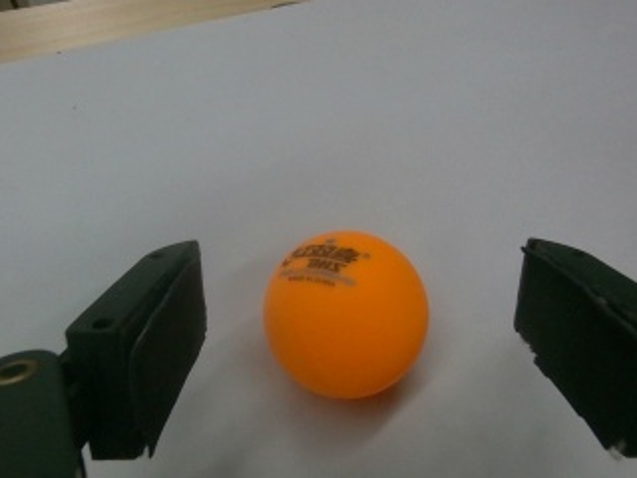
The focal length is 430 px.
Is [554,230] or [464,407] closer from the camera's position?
[464,407]

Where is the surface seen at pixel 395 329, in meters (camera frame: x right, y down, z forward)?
(0.016, 0.019, 0.093)

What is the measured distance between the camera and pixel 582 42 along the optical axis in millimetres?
262

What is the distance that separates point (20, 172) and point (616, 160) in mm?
242

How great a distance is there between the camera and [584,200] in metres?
0.173

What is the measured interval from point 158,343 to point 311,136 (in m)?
0.127

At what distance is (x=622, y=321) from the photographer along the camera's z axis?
0.217 feet

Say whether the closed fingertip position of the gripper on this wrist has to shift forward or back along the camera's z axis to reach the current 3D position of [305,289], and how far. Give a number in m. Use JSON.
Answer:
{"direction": "back", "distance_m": 0.021}

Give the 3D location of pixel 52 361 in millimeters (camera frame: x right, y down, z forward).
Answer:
(-38, 18, 62)

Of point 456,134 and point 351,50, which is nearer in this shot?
point 456,134

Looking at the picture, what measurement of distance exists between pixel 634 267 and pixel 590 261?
3.66 inches

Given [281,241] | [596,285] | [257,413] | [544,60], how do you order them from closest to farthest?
1. [596,285]
2. [257,413]
3. [281,241]
4. [544,60]

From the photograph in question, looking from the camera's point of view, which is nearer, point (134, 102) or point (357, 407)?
point (357, 407)

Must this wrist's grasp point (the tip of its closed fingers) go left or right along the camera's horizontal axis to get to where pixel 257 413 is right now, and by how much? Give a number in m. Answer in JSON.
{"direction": "left", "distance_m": 0.025}

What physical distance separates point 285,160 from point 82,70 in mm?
106

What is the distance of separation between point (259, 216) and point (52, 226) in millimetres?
67

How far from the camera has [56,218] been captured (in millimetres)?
142

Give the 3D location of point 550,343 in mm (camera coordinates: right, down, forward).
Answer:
(45, 20, 84)

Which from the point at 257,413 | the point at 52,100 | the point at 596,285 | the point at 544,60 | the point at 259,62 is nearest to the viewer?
the point at 596,285

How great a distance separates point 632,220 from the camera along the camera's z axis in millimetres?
168

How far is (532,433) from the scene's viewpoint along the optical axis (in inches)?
4.45

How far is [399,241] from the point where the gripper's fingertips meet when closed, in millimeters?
41

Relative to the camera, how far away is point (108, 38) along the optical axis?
0.255 meters

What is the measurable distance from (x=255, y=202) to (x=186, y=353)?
79 millimetres

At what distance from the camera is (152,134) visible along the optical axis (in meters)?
0.172

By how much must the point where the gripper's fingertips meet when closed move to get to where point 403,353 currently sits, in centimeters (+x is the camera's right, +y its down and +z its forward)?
(0.9, 1.8, -1.8)

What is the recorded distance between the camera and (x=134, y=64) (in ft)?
0.654
